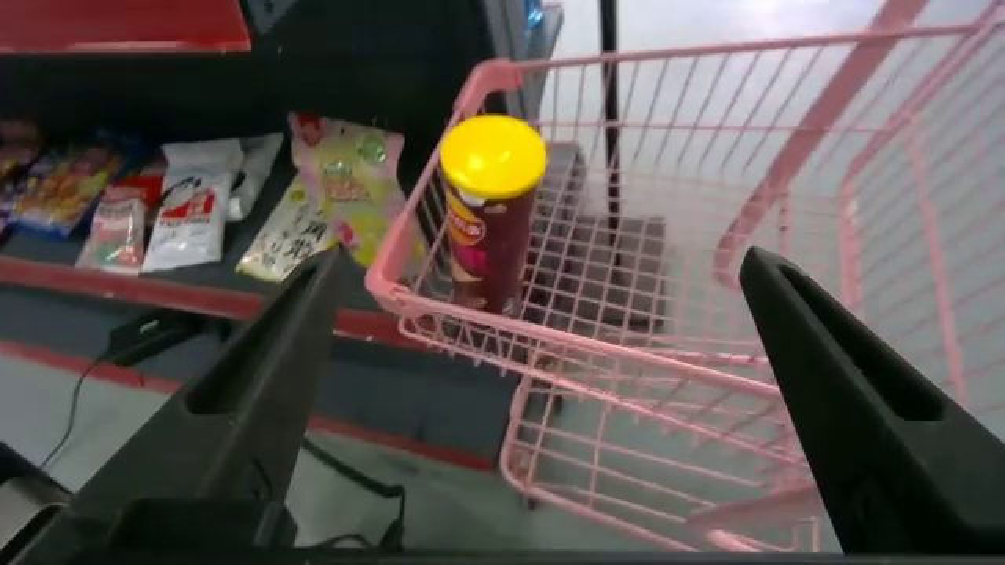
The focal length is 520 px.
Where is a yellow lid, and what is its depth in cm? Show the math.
Position in the image: (493, 154)
Edges: (440, 156), (545, 156)
Size in the image = 545 − 440 = 105 px
True size ≈ 6.7 cm
Distance from the camera = focal length × true size / size in the image = 520 × 6.7 / 105 = 33.2 cm
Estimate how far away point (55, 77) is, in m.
0.892
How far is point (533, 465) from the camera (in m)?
0.893
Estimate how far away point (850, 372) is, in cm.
8.3
